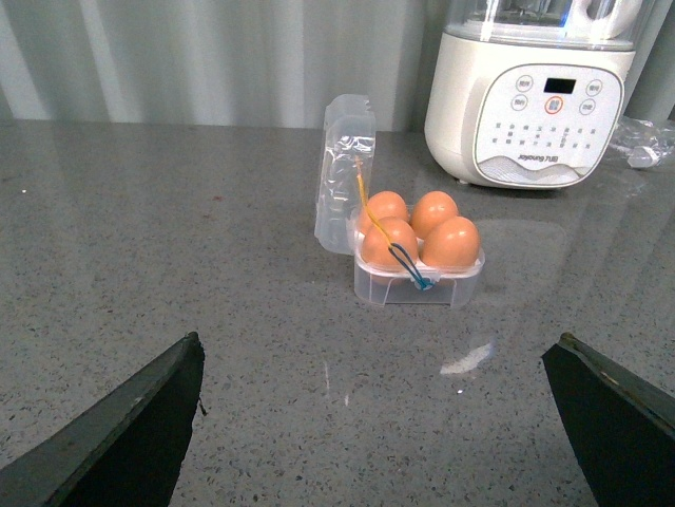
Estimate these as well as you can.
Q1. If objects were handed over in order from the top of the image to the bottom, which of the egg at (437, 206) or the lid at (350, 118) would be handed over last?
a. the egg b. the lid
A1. a

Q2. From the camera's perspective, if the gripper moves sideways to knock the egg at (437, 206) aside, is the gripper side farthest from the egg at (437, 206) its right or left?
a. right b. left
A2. b

